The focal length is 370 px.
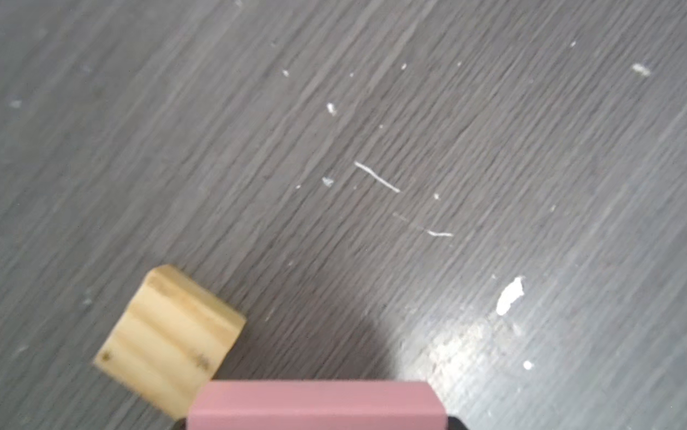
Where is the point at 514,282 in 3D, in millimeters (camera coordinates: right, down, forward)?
(54, 20, 122)

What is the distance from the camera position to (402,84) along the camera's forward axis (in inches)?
4.66

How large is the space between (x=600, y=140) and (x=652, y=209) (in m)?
0.028

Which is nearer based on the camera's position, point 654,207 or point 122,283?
point 122,283

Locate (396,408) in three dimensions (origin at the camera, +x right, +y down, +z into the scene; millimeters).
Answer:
(12, 41, 83)

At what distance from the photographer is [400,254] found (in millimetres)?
117

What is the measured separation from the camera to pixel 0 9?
103mm

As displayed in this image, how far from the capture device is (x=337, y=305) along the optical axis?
11.4cm

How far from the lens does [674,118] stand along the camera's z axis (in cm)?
13.0

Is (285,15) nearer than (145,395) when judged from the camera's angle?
No

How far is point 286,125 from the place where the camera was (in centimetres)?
11.3

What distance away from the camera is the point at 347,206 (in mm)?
115

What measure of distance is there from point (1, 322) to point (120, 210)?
48 mm

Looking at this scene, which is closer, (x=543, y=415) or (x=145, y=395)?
(x=145, y=395)

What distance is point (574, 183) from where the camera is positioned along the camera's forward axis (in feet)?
0.410

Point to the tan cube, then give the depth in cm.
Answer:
(171, 341), 9.4 cm

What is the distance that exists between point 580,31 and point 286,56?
3.68 inches

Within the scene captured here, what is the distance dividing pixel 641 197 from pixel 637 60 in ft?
0.135
